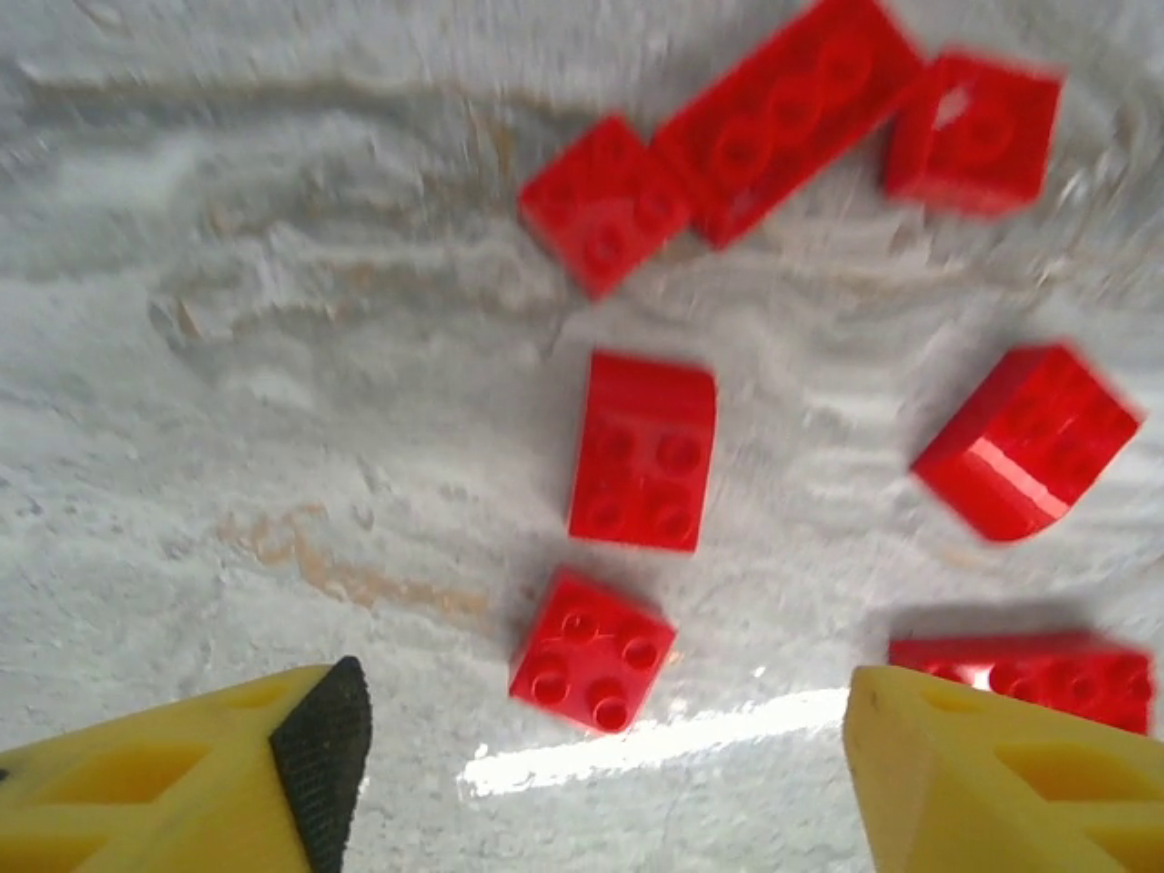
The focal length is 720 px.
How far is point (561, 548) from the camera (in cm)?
19.0
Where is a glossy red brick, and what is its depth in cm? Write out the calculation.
Pixel: (592, 655)
Edges: (563, 716), (621, 594)
Span in pixels = √((621 − 563)² + (716 − 594)²) = 135 px
True span ≈ 3.2 cm
Depth = focal length × true span / span in pixels = 720 × 3.2 / 135 = 17.1 cm
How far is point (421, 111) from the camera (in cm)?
18.2
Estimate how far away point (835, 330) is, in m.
0.194
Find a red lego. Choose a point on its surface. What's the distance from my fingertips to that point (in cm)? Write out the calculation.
Where the fingertips would meet: at (600, 706), depth ≈ 9.3 cm
Red lego: at (1041, 428), depth ≈ 18.2 cm
Ahead = object depth − fingertip depth = 18.2 − 9.3 = 8.9 cm
Right of the fingertips ≈ 11.5 cm
Down from the fingertips ≈ -3.7 cm
Total distance = √(ahead² + right² + down²) = √(8.9² + 11.5² + (-3.7)²) = 15.0 cm
